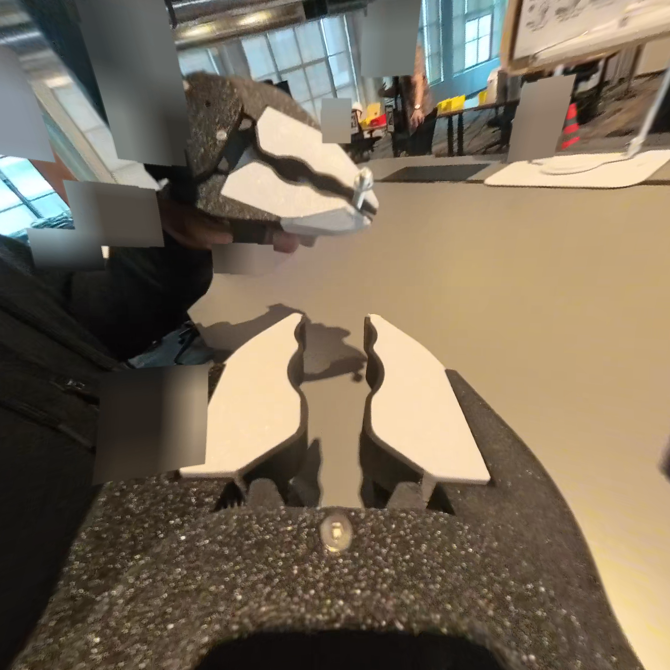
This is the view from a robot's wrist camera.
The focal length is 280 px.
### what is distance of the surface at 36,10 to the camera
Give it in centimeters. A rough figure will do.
11

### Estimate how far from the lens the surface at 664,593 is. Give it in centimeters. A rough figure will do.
13

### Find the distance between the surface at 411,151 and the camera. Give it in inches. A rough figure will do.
123

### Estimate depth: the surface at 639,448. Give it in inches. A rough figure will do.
7

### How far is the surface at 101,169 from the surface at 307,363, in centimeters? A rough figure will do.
684

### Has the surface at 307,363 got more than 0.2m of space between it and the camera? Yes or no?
yes

